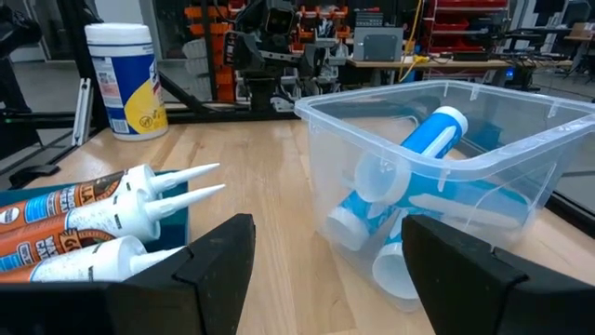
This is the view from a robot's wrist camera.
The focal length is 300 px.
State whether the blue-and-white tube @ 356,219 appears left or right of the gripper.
right
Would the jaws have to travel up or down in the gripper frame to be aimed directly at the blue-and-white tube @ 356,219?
down
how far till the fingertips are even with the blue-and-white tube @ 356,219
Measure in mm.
143 mm
